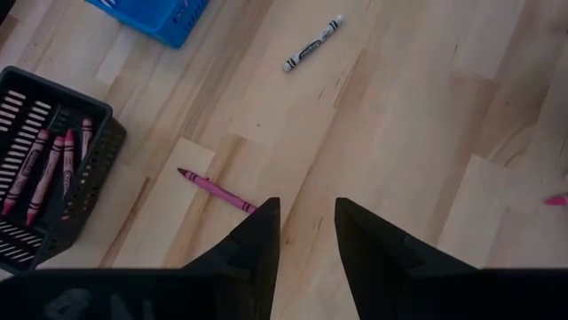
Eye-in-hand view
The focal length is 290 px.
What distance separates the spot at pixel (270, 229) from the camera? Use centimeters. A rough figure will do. It's 8cm away.
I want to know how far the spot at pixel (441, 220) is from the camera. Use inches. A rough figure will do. About 11in from the camera.
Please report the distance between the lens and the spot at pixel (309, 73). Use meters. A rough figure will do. That's 0.30m.
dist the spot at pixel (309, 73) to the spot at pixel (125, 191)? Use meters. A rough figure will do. Estimated: 0.22m.
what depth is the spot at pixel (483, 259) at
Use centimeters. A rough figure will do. The camera is 27cm from the spot at pixel (483, 259).
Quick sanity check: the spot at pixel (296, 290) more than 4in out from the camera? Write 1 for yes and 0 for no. 1
